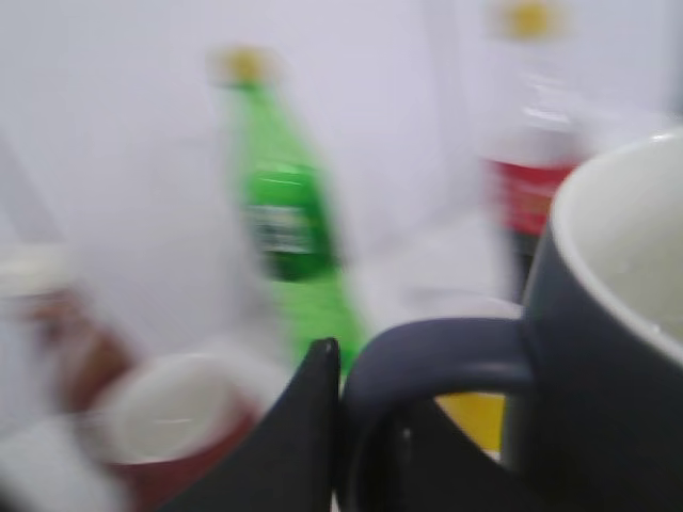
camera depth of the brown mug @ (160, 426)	29.2 cm.
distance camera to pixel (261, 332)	47.0 cm.
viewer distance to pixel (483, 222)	57.6 cm.
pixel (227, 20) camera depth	40.0 cm.
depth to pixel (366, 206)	51.9 cm.
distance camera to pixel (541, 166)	35.6 cm.
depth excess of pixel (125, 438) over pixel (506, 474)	20.2 cm.
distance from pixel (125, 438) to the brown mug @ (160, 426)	2.3 cm.
